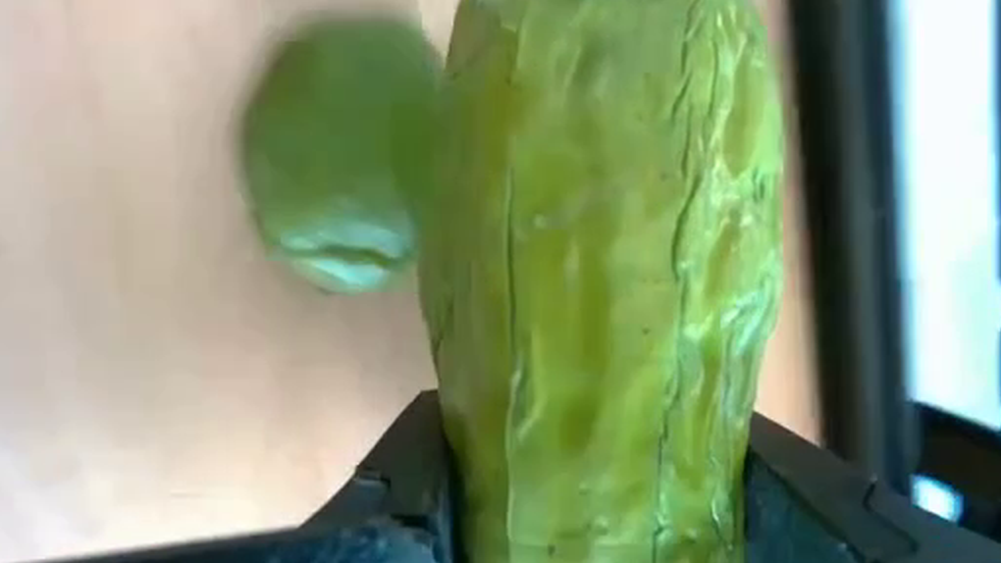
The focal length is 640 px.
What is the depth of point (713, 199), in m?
0.069
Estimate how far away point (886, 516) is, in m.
0.069
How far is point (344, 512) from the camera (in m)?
0.067
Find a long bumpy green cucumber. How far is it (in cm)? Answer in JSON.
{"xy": [595, 273], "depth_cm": 6.8}
